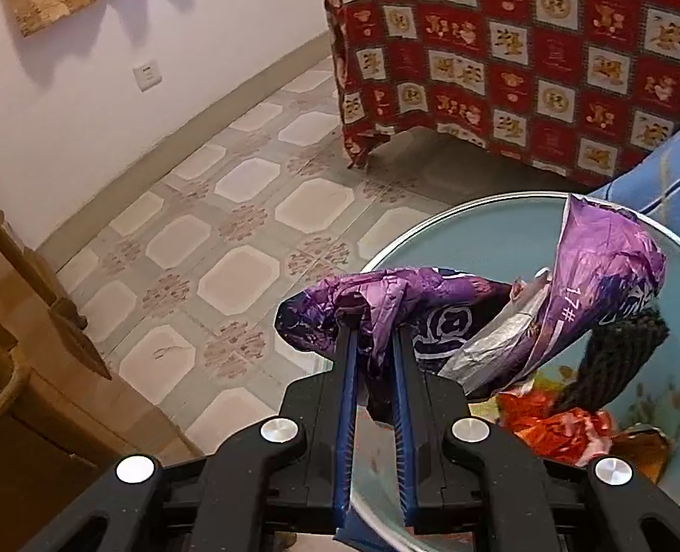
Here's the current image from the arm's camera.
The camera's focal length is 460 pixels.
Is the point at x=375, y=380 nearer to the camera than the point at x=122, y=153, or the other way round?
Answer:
point at x=375, y=380
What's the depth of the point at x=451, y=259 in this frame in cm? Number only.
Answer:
28.7
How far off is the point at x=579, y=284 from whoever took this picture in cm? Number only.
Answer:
13.4
